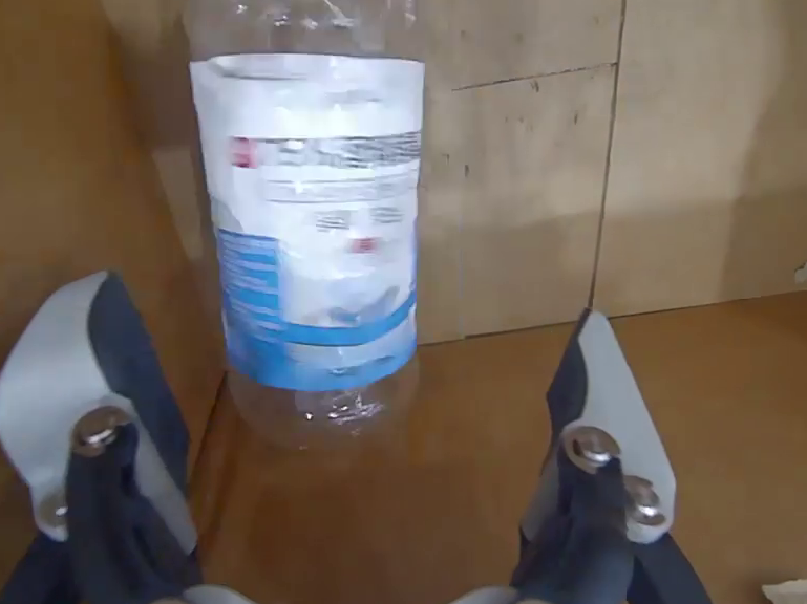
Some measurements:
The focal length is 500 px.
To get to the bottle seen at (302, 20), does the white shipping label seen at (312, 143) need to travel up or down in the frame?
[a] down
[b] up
[b]

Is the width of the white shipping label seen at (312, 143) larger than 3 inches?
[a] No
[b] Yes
[a]

